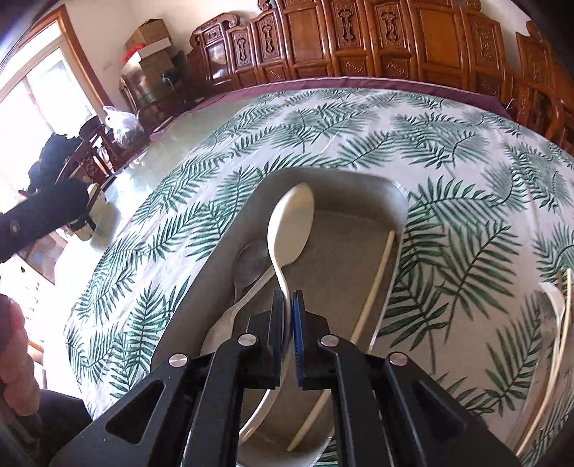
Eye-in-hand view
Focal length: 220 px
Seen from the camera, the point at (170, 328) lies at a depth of 13 cm.
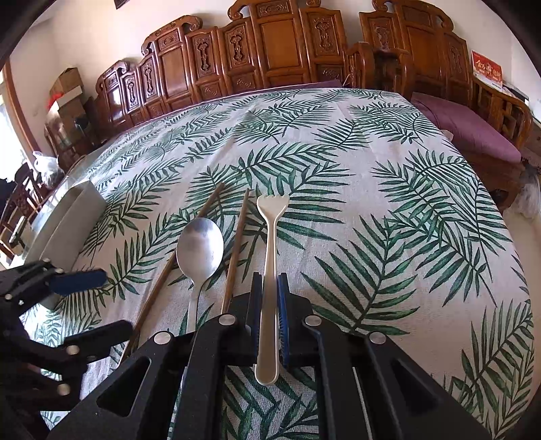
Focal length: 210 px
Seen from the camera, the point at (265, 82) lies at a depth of 94 cm.
